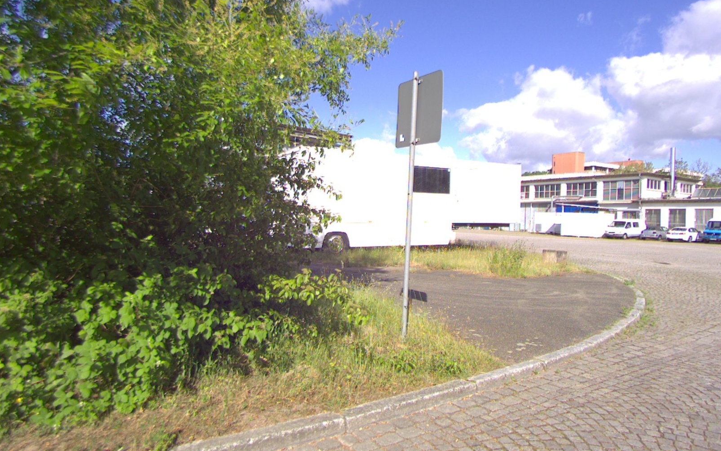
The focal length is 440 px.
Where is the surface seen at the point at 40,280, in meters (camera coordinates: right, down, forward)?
(-2.35, 0.39, 3.18)

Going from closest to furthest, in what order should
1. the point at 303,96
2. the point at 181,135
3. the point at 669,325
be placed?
1. the point at 303,96
2. the point at 181,135
3. the point at 669,325

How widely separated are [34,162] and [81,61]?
75 centimetres

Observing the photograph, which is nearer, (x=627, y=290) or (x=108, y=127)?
(x=108, y=127)

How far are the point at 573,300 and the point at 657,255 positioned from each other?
1785 cm

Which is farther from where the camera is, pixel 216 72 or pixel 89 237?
pixel 89 237

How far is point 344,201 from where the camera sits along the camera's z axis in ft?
50.6

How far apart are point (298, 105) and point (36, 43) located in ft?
4.52

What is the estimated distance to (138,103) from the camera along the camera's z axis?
107 inches

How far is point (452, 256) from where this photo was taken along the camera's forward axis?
14231 millimetres

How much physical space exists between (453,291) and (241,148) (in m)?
6.26

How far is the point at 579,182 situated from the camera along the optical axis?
59.3 m

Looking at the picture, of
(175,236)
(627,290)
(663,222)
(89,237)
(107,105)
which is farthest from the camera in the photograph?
(663,222)

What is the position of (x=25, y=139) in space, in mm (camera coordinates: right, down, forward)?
(-1851, -460, 2385)

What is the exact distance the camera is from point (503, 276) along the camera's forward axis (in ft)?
36.4

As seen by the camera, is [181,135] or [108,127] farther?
[108,127]

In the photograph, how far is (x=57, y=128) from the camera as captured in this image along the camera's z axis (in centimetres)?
240

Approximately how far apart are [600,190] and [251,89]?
62483mm

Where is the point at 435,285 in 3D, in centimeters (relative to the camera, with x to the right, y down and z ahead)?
(156, 121, 931)

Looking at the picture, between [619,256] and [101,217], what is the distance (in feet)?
73.5

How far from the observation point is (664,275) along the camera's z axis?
1365 centimetres

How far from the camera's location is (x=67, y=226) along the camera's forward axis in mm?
4212

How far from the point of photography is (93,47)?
2.08 metres
